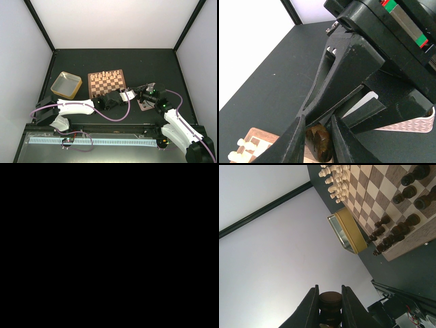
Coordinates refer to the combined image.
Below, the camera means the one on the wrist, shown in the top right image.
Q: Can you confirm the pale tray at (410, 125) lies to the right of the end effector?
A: yes
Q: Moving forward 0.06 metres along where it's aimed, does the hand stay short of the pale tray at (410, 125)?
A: yes
